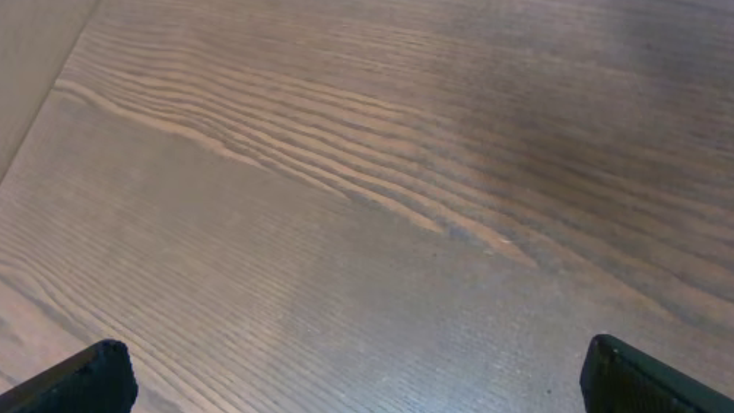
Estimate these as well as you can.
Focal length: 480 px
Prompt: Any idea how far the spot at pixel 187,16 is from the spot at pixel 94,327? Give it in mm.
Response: About 298 millimeters.

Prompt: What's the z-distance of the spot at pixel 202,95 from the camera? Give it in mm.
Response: About 416 millimeters.

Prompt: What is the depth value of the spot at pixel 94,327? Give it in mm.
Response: About 391 millimeters.

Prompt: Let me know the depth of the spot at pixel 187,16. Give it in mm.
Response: About 448 millimeters.

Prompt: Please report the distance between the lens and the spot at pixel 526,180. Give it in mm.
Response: About 310 millimeters.

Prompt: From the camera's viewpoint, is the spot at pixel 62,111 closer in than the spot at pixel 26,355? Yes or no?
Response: No.

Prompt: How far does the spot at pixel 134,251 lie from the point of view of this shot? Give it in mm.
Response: About 396 millimeters.

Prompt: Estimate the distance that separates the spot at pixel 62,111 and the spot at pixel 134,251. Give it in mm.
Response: About 196 millimeters.

